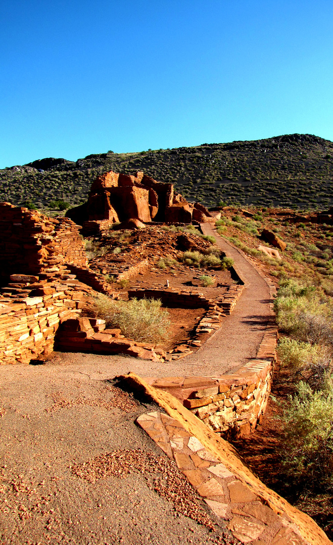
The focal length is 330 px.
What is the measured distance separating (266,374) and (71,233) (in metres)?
7.52

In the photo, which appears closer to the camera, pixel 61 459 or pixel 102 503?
pixel 102 503

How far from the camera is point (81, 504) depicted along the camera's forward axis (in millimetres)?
2367

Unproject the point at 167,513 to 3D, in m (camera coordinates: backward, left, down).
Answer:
(-2.32, -0.01, 1.67)

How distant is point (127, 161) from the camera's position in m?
68.1

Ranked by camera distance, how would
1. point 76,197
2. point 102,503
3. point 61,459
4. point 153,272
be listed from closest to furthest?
point 102,503
point 61,459
point 153,272
point 76,197

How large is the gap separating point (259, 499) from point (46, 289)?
19.3 feet

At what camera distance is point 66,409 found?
12.0 feet

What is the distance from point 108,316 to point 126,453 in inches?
187

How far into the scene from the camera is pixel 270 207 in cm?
4206

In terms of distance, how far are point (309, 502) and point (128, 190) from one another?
23021 mm

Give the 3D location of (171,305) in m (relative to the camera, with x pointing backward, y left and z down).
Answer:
(-11.17, -0.17, 1.09)

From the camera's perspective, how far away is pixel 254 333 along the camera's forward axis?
7.89m

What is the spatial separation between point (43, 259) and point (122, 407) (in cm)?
585

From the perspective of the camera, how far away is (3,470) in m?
2.69

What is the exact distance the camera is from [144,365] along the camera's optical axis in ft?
18.4

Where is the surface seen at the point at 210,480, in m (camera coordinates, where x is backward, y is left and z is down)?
(-2.70, -0.36, 1.68)

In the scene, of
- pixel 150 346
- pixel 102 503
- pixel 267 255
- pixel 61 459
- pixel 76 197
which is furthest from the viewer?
pixel 76 197

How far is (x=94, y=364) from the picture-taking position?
5.57m

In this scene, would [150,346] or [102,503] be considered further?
[150,346]

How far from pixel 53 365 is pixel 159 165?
6254 cm

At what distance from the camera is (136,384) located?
399 centimetres

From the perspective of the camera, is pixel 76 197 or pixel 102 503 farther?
pixel 76 197
